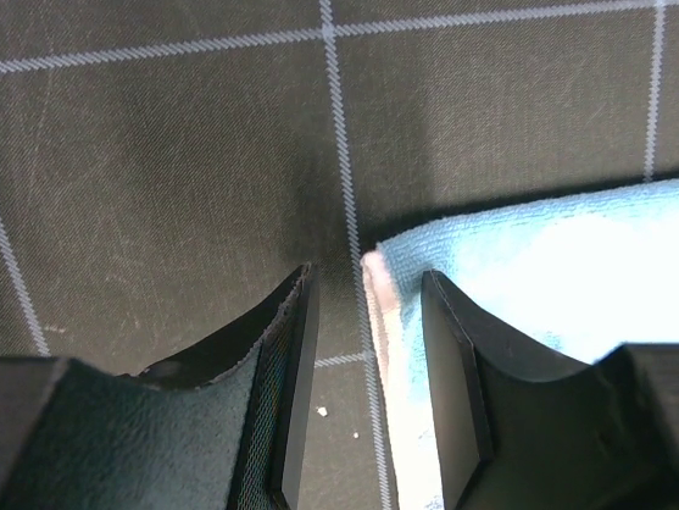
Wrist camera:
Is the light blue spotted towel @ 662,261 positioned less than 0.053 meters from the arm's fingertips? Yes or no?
No.
